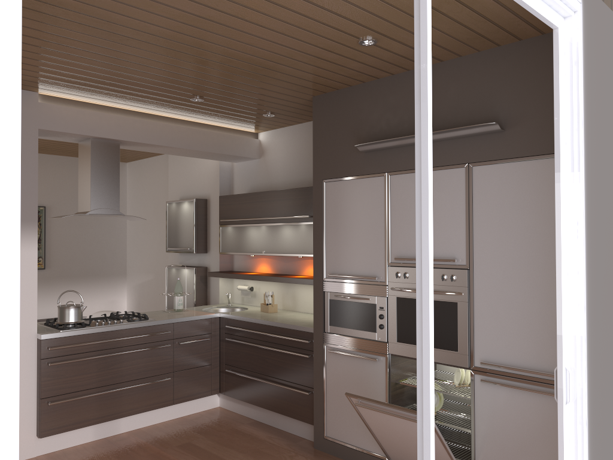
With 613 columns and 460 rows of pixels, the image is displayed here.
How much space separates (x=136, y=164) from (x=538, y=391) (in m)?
6.06

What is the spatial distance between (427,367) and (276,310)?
12.0ft

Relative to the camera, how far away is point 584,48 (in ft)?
7.49

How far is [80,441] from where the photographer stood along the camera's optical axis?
4147 millimetres

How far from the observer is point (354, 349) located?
3.79m

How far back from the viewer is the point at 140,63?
3.32m

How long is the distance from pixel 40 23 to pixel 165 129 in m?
2.02

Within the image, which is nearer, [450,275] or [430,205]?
[430,205]

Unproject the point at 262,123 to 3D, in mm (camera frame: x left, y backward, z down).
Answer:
(417, -5030, -1012)

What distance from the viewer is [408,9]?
255 cm

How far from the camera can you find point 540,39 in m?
2.88

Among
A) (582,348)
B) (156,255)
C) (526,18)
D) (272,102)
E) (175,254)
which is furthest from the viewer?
(156,255)

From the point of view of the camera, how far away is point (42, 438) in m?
3.95

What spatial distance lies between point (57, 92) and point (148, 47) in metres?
1.32

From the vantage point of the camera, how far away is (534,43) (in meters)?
2.90

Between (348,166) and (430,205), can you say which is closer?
(430,205)

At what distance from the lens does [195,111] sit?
4.55 meters

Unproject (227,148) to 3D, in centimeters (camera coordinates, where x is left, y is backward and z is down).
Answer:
(78, -519, -80)

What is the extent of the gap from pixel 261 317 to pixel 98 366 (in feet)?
4.53

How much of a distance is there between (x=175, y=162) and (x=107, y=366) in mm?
2865

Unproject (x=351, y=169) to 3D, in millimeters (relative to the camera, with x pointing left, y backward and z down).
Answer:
(-325, -3822, -437)

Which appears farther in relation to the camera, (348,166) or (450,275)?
(348,166)

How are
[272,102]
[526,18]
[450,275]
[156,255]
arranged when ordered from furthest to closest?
[156,255]
[272,102]
[450,275]
[526,18]
